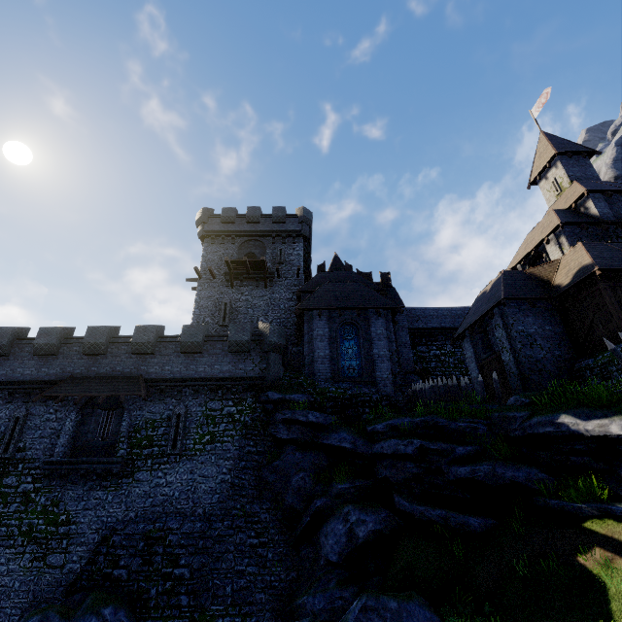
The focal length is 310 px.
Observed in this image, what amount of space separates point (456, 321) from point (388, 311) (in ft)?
55.3

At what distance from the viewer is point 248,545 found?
1534 centimetres

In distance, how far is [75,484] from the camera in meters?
16.8

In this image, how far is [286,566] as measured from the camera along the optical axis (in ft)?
48.6

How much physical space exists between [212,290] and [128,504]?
56.1 ft

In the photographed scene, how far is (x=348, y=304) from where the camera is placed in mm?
21328

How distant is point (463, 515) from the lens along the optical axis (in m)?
11.4

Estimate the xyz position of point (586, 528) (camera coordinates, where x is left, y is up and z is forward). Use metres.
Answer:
(-8.22, -6.48, 9.27)

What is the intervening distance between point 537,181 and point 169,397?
3892 cm

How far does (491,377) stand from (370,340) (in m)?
8.00

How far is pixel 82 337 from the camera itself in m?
20.0

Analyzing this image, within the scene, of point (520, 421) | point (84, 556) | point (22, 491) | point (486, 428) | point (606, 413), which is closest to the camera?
point (606, 413)

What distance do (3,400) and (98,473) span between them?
7.99m

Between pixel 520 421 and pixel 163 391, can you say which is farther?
pixel 163 391

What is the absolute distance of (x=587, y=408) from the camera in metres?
10.2

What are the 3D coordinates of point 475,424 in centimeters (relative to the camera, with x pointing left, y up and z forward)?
(-691, -475, 1305)

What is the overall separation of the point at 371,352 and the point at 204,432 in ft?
36.8

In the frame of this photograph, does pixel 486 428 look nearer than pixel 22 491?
Yes

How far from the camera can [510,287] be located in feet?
62.9

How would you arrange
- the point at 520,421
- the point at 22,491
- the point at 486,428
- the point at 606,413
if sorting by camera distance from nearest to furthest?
the point at 606,413 → the point at 520,421 → the point at 486,428 → the point at 22,491

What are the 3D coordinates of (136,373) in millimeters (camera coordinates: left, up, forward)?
(10693, -3842, 19062)

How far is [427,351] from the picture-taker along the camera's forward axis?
109 ft

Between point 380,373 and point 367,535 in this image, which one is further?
point 380,373
